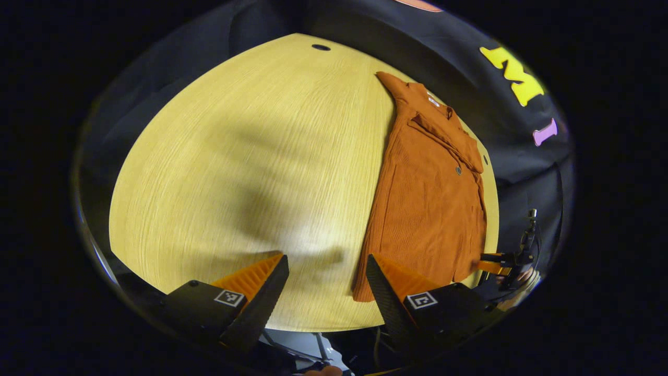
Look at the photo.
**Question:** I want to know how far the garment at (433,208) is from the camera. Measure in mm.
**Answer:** About 234 mm

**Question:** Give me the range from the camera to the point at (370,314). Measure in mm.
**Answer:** About 153 mm

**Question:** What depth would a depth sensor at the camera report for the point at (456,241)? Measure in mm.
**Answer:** About 249 mm

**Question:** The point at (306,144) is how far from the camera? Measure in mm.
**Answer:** About 177 mm

